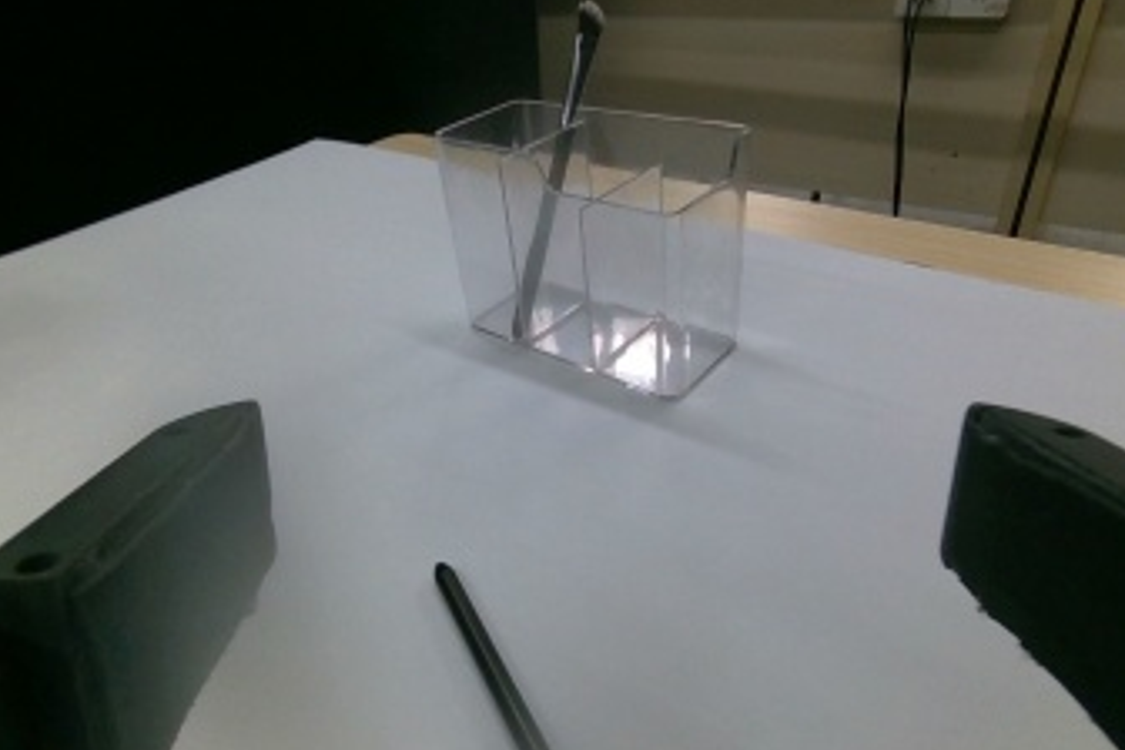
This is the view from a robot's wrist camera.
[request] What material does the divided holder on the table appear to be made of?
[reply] The holder appears to be made of clear plastic.
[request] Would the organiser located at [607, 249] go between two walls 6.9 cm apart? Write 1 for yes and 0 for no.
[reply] 0
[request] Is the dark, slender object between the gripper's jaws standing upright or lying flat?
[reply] Lying flat
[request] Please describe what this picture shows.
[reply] The picture shows a transparent divided holder with a brush standing in it on a white-covered table, with a dark, slender stick-like object lying in the foreground between two dark gripper jaws.
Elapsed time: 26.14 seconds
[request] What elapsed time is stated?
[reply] The stated elapsed time is 26.14 seconds.
